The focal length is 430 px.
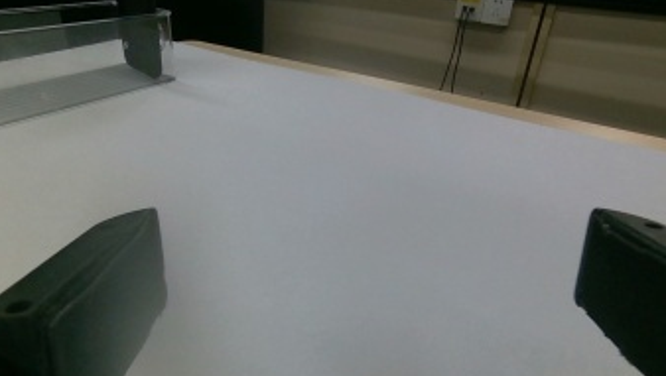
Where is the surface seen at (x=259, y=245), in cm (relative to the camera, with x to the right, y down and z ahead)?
(-4.1, 3.2, 23.5)

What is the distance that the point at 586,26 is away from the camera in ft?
4.215

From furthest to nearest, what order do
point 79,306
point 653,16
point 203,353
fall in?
1. point 653,16
2. point 203,353
3. point 79,306

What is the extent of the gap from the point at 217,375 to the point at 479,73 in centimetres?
149.2

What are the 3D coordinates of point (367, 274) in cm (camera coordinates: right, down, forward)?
(1.8, 4.4, 21.8)

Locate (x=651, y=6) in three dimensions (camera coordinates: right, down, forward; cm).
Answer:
(88.1, -50.2, 119.2)

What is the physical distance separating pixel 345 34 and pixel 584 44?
0.800 m

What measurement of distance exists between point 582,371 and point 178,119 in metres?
0.351

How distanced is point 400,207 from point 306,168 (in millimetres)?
80

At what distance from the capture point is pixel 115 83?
42.2 cm

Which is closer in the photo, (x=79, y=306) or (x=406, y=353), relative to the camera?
(x=79, y=306)

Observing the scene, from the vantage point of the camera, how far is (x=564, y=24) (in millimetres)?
1306

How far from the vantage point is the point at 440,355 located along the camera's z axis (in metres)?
0.177

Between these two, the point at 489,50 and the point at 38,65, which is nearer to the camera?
the point at 38,65

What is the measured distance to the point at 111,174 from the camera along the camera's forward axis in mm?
295

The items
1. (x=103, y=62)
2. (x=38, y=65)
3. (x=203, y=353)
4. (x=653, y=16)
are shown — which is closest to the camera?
(x=203, y=353)

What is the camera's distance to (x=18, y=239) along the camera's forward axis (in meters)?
0.229

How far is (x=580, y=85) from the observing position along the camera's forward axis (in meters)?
1.357

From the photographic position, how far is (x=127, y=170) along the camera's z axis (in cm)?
30.1

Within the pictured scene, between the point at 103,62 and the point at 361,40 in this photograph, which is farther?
the point at 361,40

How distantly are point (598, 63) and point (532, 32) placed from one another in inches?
8.49

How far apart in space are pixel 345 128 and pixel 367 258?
7.00 inches

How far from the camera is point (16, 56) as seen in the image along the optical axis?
34.2 cm
